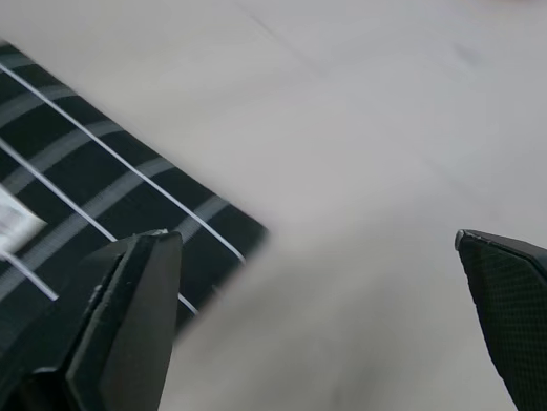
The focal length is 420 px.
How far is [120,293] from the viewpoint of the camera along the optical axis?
66 millimetres

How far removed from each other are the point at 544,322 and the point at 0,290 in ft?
0.693

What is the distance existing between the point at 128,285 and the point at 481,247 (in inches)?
2.91

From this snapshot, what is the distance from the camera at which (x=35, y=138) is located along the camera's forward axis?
235 millimetres

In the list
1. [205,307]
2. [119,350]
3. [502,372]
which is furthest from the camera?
[205,307]

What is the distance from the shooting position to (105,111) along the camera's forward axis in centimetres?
26.6

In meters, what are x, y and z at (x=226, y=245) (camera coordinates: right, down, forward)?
(-0.025, 0.021, 0.219)

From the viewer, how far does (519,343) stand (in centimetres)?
7.7

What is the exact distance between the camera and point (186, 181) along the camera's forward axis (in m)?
0.237

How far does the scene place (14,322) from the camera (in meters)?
0.184

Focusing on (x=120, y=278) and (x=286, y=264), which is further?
(x=286, y=264)

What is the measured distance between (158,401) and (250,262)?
0.485 ft

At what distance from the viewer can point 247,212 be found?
0.241 m

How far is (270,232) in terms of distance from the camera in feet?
0.773

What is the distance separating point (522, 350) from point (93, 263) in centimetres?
7.9

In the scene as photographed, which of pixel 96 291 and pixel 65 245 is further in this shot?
pixel 65 245

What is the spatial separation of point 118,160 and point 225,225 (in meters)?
0.073

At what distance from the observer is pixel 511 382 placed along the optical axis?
0.080m

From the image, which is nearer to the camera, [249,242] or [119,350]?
[119,350]

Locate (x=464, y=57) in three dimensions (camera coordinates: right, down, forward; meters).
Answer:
(0.183, -0.142, 0.393)

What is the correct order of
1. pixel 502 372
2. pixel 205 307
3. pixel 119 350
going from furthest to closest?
pixel 205 307 → pixel 502 372 → pixel 119 350

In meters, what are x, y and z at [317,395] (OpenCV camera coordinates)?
(0.019, 0.081, 0.177)

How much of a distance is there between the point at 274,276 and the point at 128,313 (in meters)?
0.159
